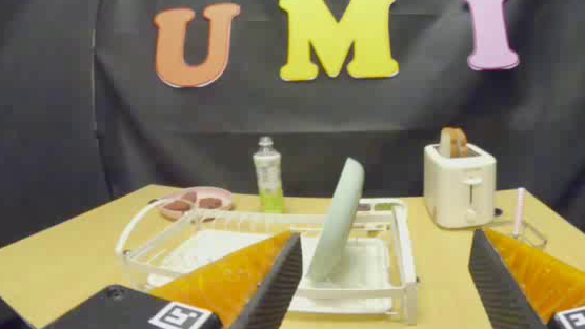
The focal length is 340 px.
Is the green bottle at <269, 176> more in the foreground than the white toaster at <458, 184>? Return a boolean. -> False
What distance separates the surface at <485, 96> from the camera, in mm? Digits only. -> 855
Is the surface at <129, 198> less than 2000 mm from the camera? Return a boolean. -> True
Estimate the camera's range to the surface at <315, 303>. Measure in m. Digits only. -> 0.431
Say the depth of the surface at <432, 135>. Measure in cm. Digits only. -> 92.3
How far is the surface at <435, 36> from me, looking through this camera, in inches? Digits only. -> 33.5
